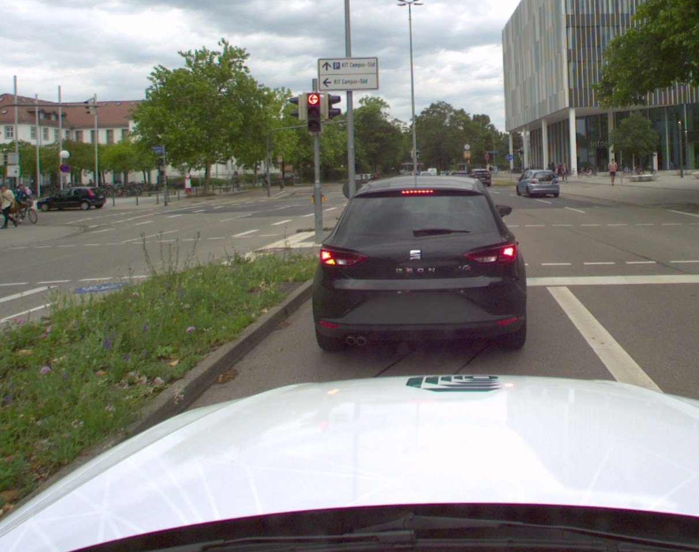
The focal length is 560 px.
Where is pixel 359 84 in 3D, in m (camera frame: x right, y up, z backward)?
(0.29, 5.42, -15.62)

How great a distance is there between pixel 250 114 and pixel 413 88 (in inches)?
557

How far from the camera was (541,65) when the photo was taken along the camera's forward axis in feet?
230

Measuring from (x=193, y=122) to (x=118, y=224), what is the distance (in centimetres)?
2180

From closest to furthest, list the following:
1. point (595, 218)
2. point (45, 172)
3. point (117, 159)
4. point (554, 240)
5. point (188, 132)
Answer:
point (554, 240) → point (595, 218) → point (188, 132) → point (117, 159) → point (45, 172)

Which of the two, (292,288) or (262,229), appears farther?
(262,229)

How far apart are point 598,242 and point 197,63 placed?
42800 millimetres

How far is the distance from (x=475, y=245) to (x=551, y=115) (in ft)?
246

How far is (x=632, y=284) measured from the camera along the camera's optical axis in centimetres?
664

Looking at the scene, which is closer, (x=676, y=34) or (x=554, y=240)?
(x=554, y=240)

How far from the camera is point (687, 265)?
774 centimetres

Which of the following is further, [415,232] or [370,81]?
[370,81]

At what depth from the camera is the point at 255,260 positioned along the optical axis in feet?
30.2

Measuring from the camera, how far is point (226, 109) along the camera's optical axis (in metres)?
43.5

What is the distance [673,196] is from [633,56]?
719 centimetres

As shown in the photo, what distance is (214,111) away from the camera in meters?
45.7

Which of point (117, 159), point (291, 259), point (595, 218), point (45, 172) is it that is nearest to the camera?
point (291, 259)

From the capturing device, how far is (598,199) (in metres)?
25.0

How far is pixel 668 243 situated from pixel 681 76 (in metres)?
12.8

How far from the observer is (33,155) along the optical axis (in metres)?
64.1

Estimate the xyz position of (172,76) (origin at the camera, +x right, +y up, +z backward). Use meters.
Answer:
(-13.53, 15.43, -44.38)

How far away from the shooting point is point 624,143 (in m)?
44.7

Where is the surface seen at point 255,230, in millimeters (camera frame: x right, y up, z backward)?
(-2644, 1378, -17218)
